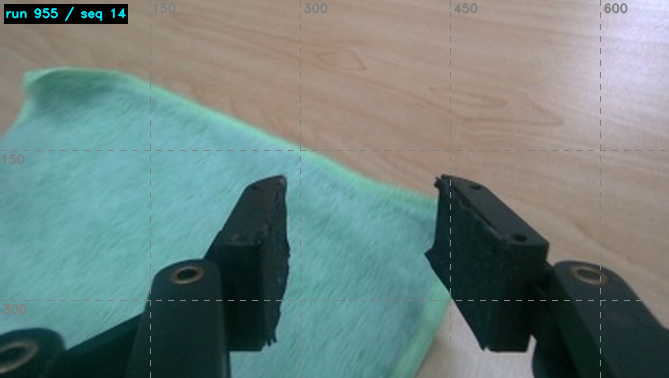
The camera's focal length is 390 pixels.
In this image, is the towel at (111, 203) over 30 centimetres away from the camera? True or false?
false
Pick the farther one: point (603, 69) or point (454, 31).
point (454, 31)
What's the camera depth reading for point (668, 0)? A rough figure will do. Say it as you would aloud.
twenty-one centimetres
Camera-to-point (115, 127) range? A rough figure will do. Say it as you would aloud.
twenty-one centimetres
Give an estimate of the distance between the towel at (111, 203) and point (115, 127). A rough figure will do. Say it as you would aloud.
five centimetres
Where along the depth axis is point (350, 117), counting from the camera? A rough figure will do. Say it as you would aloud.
nineteen centimetres
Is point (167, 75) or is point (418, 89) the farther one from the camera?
point (167, 75)
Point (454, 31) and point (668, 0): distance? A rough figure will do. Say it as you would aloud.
eleven centimetres
